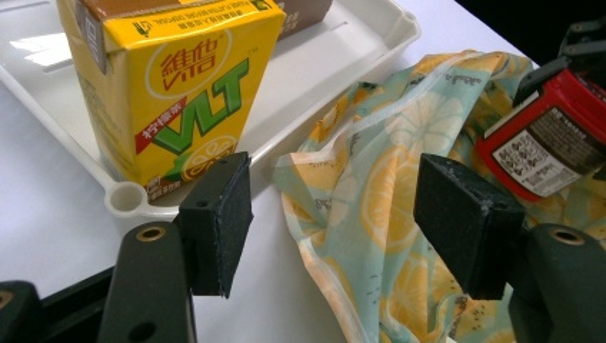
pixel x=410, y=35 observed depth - 314 millimeters.
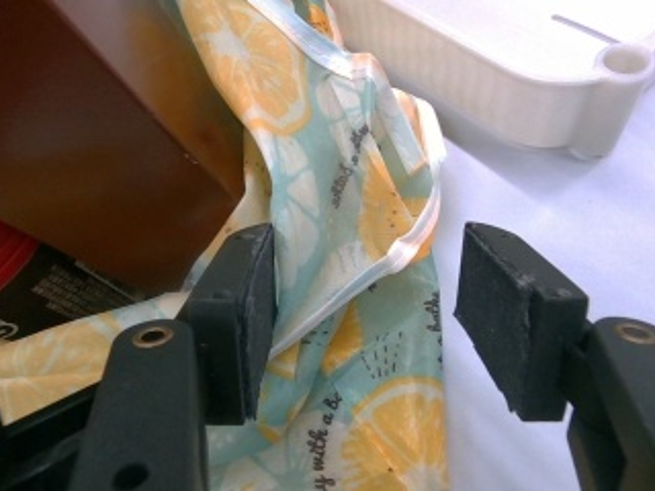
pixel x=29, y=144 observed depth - 93 millimeters.
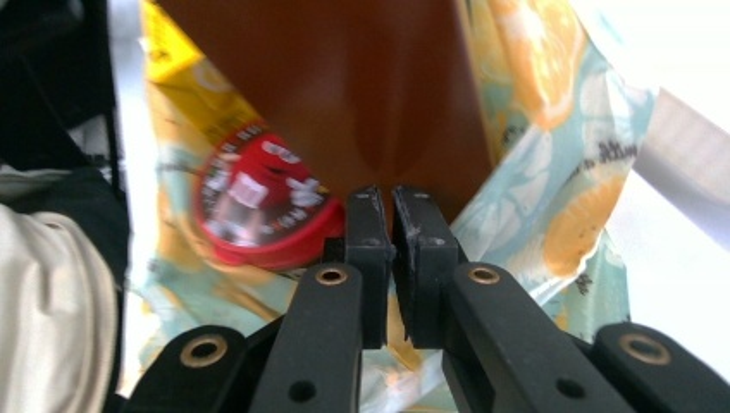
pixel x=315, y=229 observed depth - 127 millimeters.
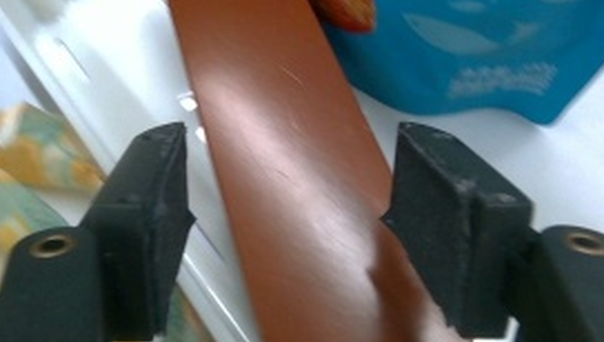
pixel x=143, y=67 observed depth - 227 millimeters.
